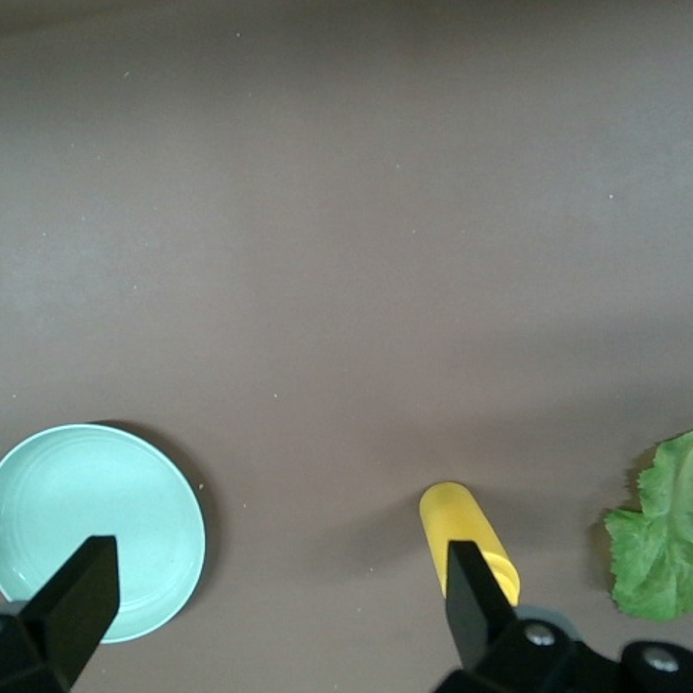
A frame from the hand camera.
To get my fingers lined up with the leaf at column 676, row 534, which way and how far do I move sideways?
12.2 in to the right.

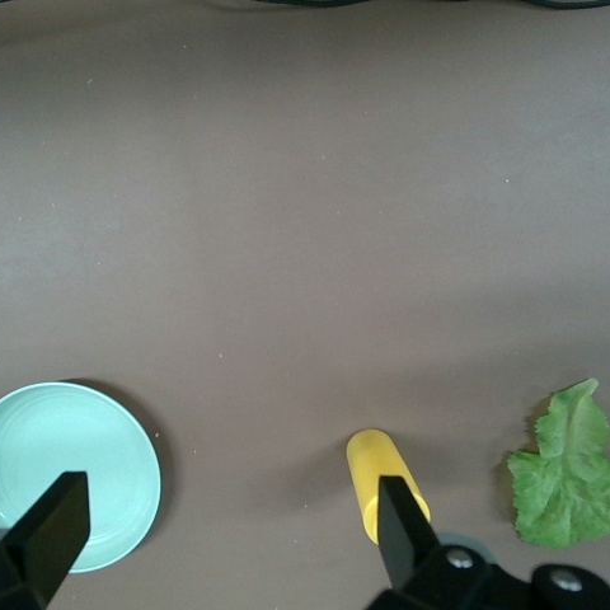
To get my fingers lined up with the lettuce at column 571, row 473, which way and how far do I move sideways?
12.0 in to the right.

